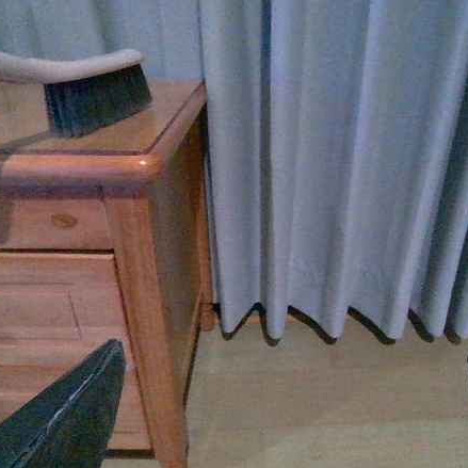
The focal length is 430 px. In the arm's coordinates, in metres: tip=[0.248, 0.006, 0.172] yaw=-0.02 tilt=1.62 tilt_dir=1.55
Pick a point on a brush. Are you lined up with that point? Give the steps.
Brush: pixel (79, 90)
Spot straight below the gripper: below the picture
Gap right in the picture ≈ -0.179 m
Gap up in the picture ≈ 0.348 m
Picture right, in the arm's axes = (cos(yaw), sin(yaw)) = (cos(-0.02), sin(-0.02)) = (1.000, -0.020)
Picture up, in the arm's axes = (-sin(yaw), cos(yaw)) = (0.020, 1.000)
Move = gap right * picture right + gap up * picture up = -0.179 * (1.000, -0.020) + 0.348 * (0.020, 1.000) = (-0.172, 0.352) m
New position = tip + move = (0.248, 0.006) + (-0.172, 0.352) = (0.076, 0.358) m
Distance to move = sqrt((-0.172)^2 + 0.352^2) = 0.392 m
Lined up (within 0.02 m)? 0.392 >= 0.02, so no
